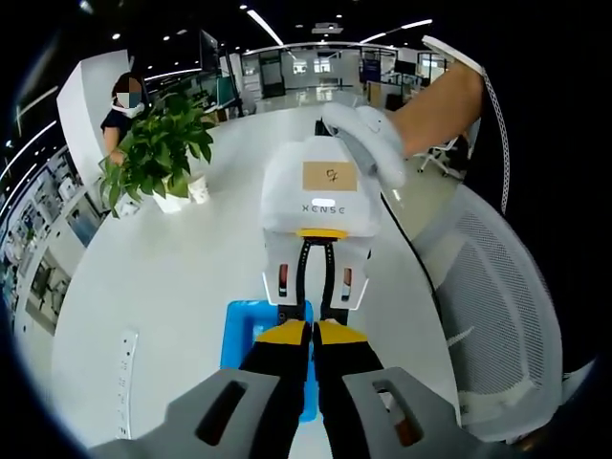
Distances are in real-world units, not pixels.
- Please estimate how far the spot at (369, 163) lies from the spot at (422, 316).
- approx 289mm
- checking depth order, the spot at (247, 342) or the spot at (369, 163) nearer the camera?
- The spot at (369, 163) is nearer the lens.
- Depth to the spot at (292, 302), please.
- 154mm.
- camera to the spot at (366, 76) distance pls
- About 4252mm from the camera.
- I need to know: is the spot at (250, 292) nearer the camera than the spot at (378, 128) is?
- no
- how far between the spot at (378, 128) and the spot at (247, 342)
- Around 314mm.
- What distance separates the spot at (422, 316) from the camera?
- Depth: 271mm.
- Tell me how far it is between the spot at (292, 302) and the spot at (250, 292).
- The distance is about 208mm.
